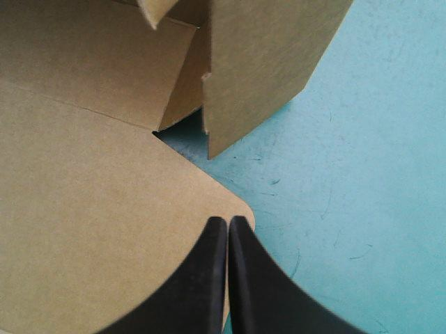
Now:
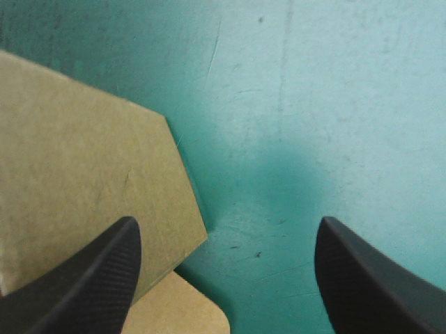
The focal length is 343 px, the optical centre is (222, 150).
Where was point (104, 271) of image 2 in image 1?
on the gripper
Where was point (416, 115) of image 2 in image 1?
[402, 114]
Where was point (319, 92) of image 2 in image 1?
[329, 78]
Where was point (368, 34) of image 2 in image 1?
[375, 43]
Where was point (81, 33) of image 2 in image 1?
out of view
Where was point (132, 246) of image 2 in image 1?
on the gripper
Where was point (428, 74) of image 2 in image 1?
[416, 85]
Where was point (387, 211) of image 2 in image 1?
[368, 188]
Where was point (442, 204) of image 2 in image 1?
[413, 192]
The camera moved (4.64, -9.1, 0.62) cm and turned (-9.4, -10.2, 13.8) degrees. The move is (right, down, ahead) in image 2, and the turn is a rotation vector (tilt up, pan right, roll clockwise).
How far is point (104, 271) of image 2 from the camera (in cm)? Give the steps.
Match in image 1: it moves with the camera, so can't triangulate
Depth ≈ 9.0 cm
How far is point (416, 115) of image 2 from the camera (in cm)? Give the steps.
Match in image 1: (402, 114)
Lens distortion: small
With the camera's turn undone = (402, 114) rotated by (9.4, 10.2, -13.8) degrees = (475, -10)
Shift in y = -10 - 115 = -125 px
Pixels from centre = -10 - 150 = -160 px
Depth = (focal length × move down - pixels from centre × move ahead) / shift = (343 × (-9.1) - (-160) × 0.62) / (-125) = (-3121.3 - (-99.2)) / (-125) = -3022.1 / (-125) = 24.2 cm
